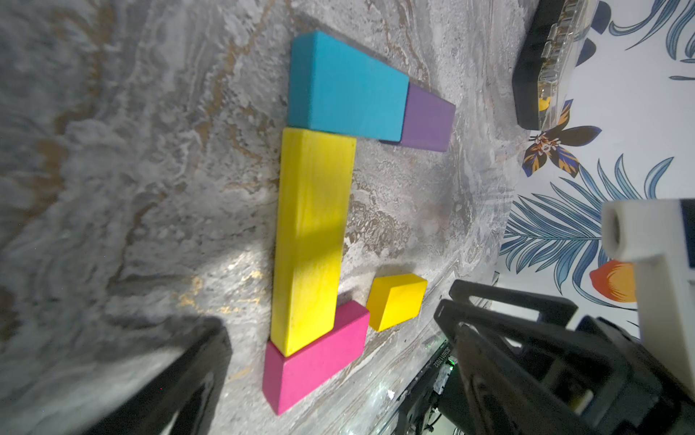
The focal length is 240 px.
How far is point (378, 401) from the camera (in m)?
0.23
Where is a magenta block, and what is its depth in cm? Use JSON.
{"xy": [295, 373], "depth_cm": 11.0}
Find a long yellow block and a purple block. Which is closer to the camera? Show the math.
Long yellow block: pixel (317, 157), depth ≈ 9.0 cm
Purple block: pixel (428, 120), depth ≈ 14.0 cm
Comparison: 9.0 < 14.0
Answer: long yellow block
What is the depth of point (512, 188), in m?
0.42
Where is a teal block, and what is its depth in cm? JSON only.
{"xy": [348, 92], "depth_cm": 9.3}
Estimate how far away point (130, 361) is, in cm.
7.6
